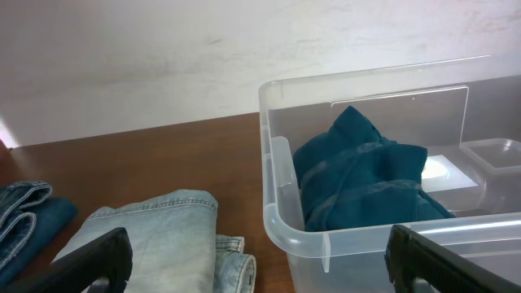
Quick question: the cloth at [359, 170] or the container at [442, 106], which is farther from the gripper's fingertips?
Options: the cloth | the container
the container
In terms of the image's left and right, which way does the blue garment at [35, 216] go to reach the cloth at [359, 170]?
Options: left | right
right
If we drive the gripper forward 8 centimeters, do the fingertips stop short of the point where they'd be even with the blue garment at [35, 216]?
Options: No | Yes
Yes
